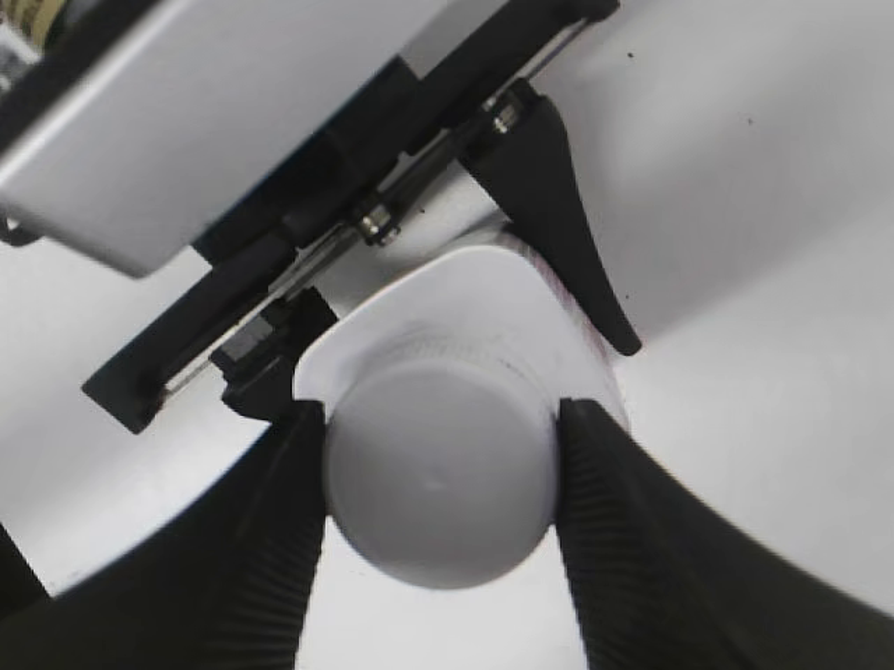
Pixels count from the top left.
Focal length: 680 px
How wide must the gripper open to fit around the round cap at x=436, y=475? 3.5 centimetres
